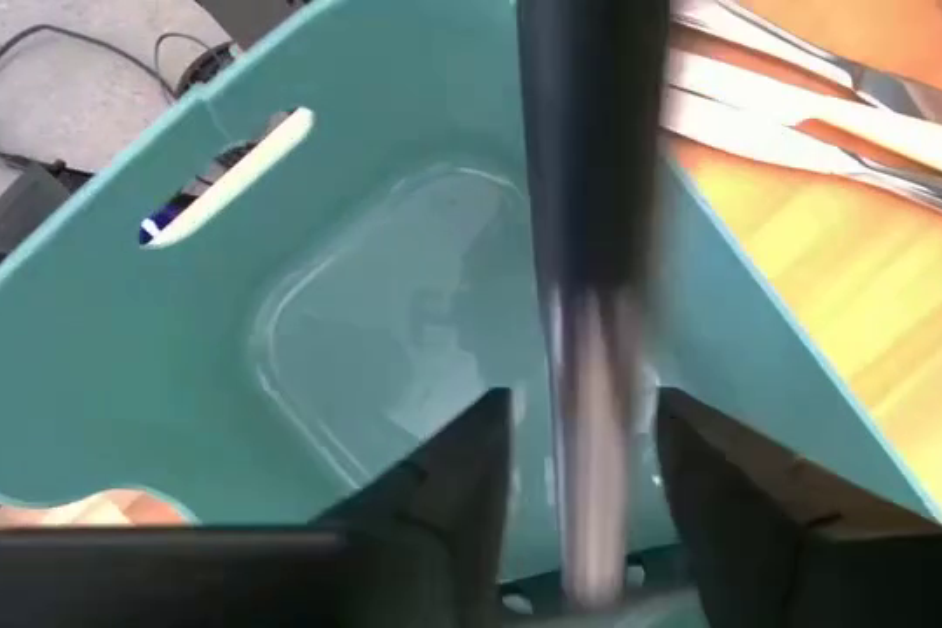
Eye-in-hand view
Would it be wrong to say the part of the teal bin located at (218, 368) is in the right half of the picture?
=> yes
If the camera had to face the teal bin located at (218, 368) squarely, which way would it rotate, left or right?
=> left
